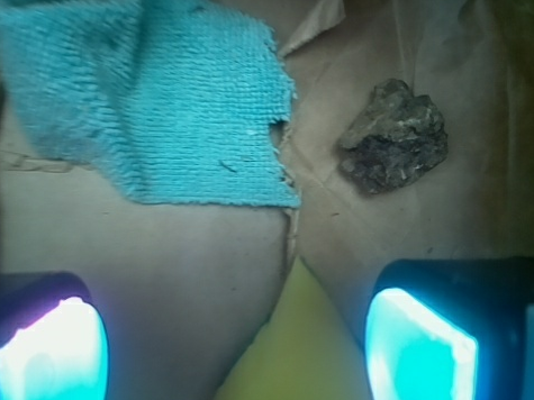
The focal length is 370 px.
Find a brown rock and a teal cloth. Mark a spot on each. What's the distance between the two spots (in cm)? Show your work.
Brown rock: at (394, 136), depth: about 11.8 cm
Teal cloth: at (141, 82), depth: about 13.1 cm
Difference in the image plane: about 8.6 cm
Depth difference = 13.1 - 11.8 = 1.3 cm
Straight-line distance = sqrt(difference in the image plane^2 + depth difference^2) = sqrt(8.6^2 + 1.3^2) = 8.7 cm
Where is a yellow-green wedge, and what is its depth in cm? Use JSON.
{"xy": [291, 369], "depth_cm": 10.3}
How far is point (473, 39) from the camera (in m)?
0.126
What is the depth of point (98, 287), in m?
0.128
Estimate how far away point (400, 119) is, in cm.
11.7
